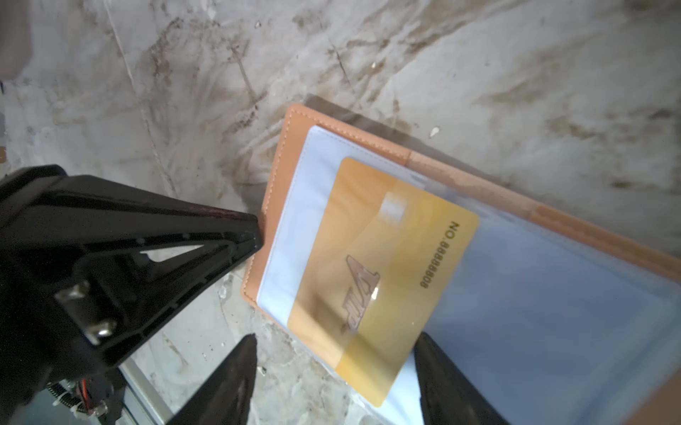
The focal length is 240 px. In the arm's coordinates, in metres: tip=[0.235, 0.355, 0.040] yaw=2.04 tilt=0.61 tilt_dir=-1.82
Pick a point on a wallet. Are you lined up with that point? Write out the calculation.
Wallet: at (582, 239)
Going straight down, the gripper lands at: (347, 334)
Offset right in the image ~ 0.075 m
Offset up in the image ~ 0.045 m
Image right, in the arm's axes = (cos(yaw), sin(yaw)) = (cos(2.04), sin(2.04)) = (-0.452, 0.892)
Image up, in the arm's axes = (-sin(yaw), cos(yaw)) = (-0.892, -0.452)
Move = offset right * image right + offset up * image up = 0.075 * (-0.452, 0.892) + 0.045 * (-0.892, -0.452) = (-0.074, 0.047) m
Goal = tip + move = (0.235, 0.355) + (-0.074, 0.047) = (0.161, 0.402) m
Distance to move = sqrt((-0.074)**2 + 0.047**2) = 0.088 m
Lined up (within 0.02 m)? 0.088 >= 0.02, so no
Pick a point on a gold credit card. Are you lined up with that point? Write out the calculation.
Gold credit card: at (393, 238)
Going straight down, the gripper lands at: (347, 334)
Offset right in the image ~ 0.020 m
Offset up in the image ~ 0.041 m
Image right, in the arm's axes = (cos(yaw), sin(yaw)) = (cos(2.04), sin(2.04)) = (-0.452, 0.892)
Image up, in the arm's axes = (-sin(yaw), cos(yaw)) = (-0.892, -0.452)
Move = offset right * image right + offset up * image up = 0.020 * (-0.452, 0.892) + 0.041 * (-0.892, -0.452) = (-0.046, -0.001) m
Goal = tip + move = (0.235, 0.355) + (-0.046, -0.001) = (0.189, 0.354) m
Distance to move = sqrt((-0.046)**2 + (-0.001)**2) = 0.046 m
Lined up (within 0.02 m)? 0.046 >= 0.02, so no
